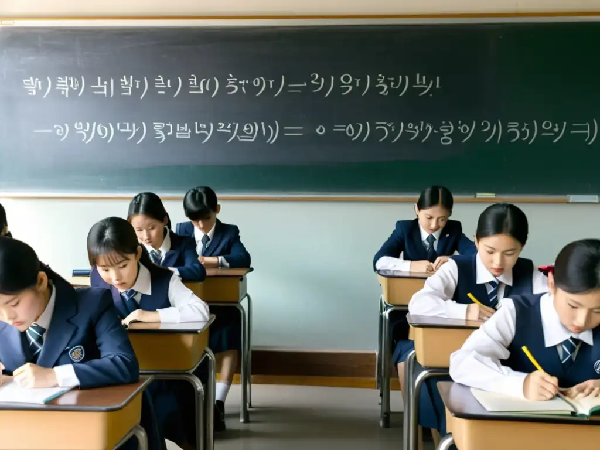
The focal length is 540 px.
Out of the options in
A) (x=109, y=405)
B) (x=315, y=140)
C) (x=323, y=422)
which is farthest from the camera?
(x=315, y=140)

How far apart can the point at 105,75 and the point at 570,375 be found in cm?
332

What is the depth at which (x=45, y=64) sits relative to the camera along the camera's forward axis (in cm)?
365

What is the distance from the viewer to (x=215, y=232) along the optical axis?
340cm

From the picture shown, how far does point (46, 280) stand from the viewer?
4.86 feet

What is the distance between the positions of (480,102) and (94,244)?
2.61m

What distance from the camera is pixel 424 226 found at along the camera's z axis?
3158 mm

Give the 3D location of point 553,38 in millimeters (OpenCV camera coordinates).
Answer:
(1601, -1175, 3385)

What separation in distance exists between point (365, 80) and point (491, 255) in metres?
1.82

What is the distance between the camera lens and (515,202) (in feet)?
11.4

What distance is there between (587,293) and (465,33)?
8.32ft

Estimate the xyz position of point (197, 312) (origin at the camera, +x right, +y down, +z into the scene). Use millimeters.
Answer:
(-394, 334, 2055)

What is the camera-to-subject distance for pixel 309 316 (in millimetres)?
3697

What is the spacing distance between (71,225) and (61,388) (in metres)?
2.63

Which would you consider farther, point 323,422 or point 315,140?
point 315,140

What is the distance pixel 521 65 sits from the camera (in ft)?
11.2

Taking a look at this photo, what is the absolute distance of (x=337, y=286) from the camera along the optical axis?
3656 mm

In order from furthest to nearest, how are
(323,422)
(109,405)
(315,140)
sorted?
(315,140) > (323,422) > (109,405)

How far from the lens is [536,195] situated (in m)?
3.46

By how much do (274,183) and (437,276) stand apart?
1634 millimetres

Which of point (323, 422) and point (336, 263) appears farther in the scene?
point (336, 263)

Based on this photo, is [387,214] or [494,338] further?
[387,214]

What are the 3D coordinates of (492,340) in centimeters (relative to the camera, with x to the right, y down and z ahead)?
(54, 33, 151)
